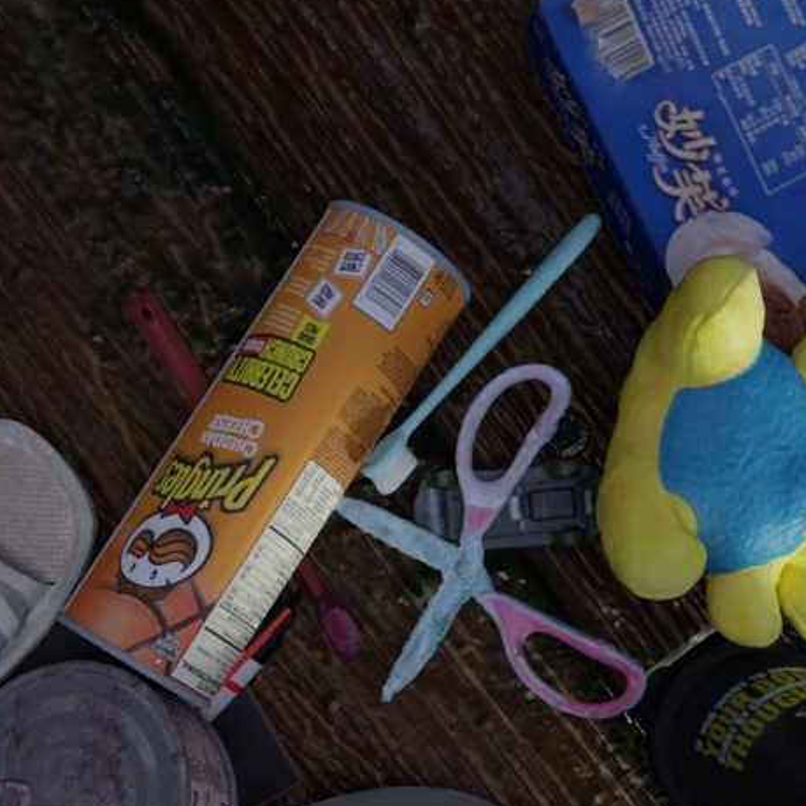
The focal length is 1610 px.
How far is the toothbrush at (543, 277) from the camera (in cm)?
72.2
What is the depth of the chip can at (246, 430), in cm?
69.7
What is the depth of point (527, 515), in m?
0.732
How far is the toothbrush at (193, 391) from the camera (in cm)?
74.1
